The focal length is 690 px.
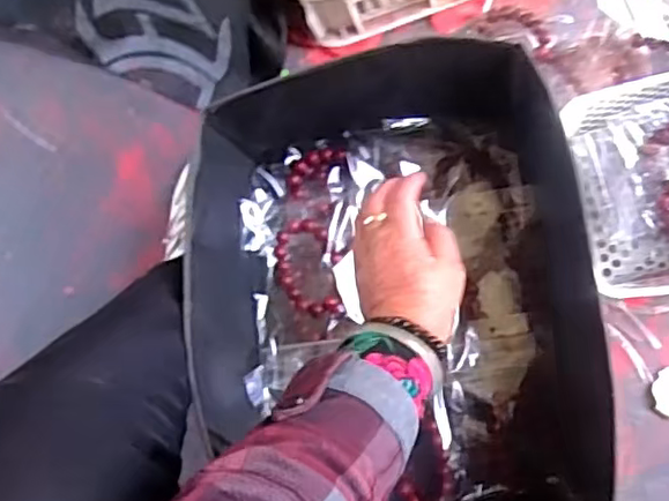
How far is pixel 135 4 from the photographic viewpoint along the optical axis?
76.2 cm

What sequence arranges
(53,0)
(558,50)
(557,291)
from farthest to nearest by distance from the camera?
(53,0) > (558,50) > (557,291)

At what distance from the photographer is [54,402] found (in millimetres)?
412

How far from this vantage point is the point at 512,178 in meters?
0.702

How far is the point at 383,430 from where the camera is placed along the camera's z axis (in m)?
0.400

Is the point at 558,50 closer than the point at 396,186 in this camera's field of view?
No

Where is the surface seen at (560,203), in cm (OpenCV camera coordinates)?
(18.8, -3.7, 55.8)

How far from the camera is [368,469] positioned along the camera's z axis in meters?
0.380

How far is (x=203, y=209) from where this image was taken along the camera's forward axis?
61.7cm

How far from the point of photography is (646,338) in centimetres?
67.1

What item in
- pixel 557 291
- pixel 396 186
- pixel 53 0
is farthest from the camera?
pixel 53 0

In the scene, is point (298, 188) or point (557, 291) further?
point (298, 188)

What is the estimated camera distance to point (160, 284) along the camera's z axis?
640 millimetres

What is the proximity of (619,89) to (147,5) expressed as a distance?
0.479 metres

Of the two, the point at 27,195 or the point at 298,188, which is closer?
the point at 298,188

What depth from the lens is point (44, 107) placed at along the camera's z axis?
33.24 inches

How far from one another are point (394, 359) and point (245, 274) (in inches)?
11.15

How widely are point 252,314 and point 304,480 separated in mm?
344

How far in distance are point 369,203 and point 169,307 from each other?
0.187 metres

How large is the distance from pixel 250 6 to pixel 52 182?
309 millimetres

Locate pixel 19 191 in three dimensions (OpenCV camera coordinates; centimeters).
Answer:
(-34.6, -6.1, 83.6)

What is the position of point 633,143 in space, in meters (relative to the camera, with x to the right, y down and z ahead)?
(0.281, -0.099, 0.629)

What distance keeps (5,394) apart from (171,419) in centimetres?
11.0
